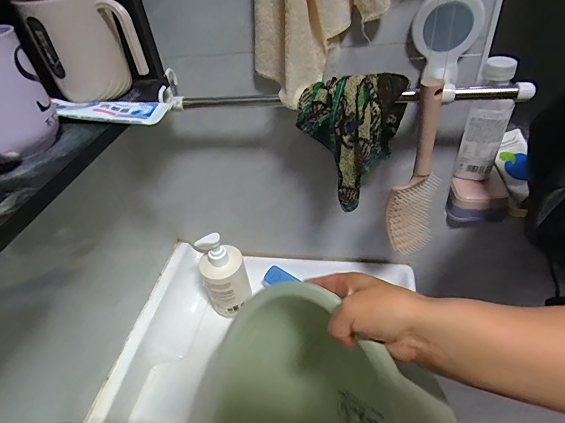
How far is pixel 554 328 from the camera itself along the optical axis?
0.284 metres

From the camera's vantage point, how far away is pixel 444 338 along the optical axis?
29.0 cm

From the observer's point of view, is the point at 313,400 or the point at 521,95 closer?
the point at 521,95

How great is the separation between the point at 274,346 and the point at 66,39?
45.8cm

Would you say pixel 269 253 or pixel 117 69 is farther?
pixel 269 253

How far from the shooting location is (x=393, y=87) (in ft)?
1.333

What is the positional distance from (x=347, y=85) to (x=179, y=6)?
251 mm

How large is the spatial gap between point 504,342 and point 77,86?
0.472 m

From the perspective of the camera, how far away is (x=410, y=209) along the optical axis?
506mm

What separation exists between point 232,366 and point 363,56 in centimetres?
46.6

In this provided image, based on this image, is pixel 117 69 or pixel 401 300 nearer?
pixel 401 300

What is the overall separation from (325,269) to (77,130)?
50.1 centimetres

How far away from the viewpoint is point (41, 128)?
12.47 inches

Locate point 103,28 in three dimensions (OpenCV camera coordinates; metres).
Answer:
(-0.184, -0.188, 0.370)

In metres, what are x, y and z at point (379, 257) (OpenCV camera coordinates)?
(0.189, 0.089, 0.699)

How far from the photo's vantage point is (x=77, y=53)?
0.367 meters

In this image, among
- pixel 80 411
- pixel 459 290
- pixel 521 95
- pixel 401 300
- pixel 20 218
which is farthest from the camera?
pixel 459 290

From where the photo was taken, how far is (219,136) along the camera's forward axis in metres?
0.581

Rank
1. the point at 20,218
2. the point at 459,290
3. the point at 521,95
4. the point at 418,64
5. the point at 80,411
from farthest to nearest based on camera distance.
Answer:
the point at 459,290, the point at 80,411, the point at 418,64, the point at 521,95, the point at 20,218

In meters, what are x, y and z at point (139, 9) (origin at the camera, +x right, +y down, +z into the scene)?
(-0.161, -0.227, 0.404)

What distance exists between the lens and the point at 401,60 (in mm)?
464

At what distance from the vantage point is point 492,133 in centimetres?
53.2

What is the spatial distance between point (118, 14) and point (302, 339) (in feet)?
1.520
